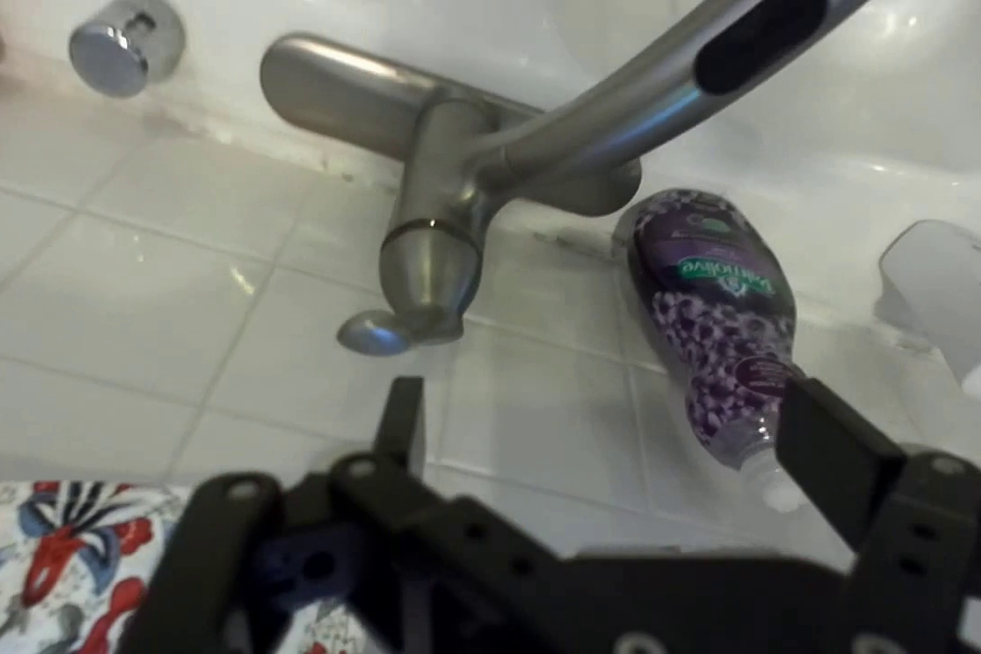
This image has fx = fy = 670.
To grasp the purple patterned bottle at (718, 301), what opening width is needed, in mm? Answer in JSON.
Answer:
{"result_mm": 82}
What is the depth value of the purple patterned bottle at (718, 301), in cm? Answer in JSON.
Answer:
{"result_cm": 37.2}
